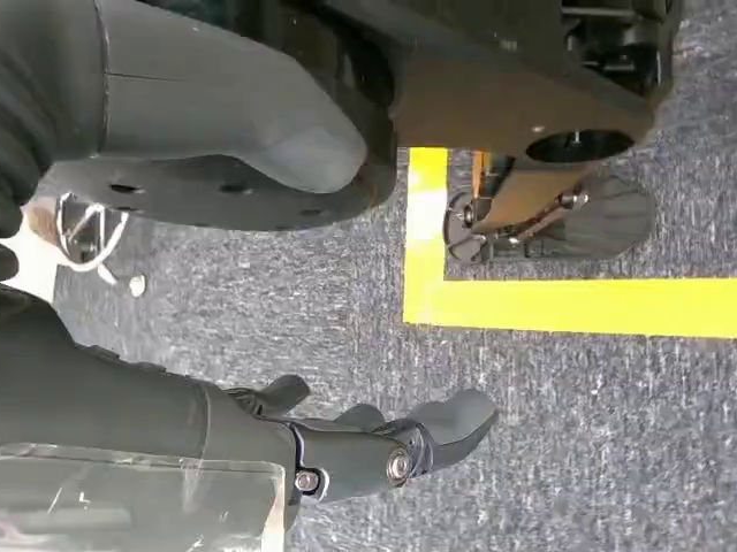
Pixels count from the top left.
The surface at column 613, row 450 appears at a camera distance of 35 cm.
The surface at column 703, row 475 and the surface at column 665, row 305 are 11 cm apart.
Between the surface at column 665, row 305 and the surface at column 394, row 384, the one that comes first in depth is the surface at column 665, row 305.
From the lens, the surface at column 603, row 530 is about 35 cm away.
